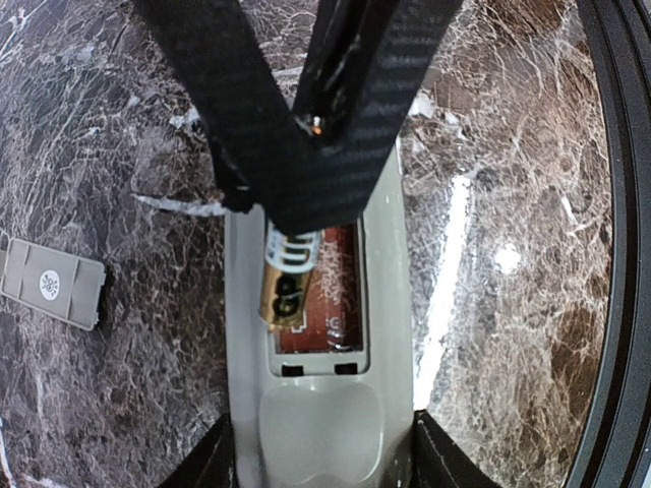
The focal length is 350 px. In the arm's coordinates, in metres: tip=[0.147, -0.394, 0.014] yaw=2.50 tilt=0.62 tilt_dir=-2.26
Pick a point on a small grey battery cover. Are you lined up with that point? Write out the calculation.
Small grey battery cover: at (59, 284)
Going straight down, the gripper lands at: (325, 430)
Error right in the picture ≈ -0.094 m
Error up in the picture ≈ 0.042 m
Picture right, in the arm's axes = (cos(yaw), sin(yaw)) = (cos(2.50), sin(2.50)) = (-0.801, 0.598)
Picture up, in the arm's axes = (-sin(yaw), cos(yaw)) = (-0.598, -0.801)
Move = error right × picture right + error up × picture up = -0.094 × (-0.801, 0.598) + 0.042 × (-0.598, -0.801) = (0.050, -0.090) m
New position = tip + move = (0.147, -0.394) + (0.050, -0.090) = (0.197, -0.484) m
Distance to move = √(0.050² + (-0.090)²) = 0.103 m
Lined up (within 0.02 m)? 0.103 ≥ 0.02, so no
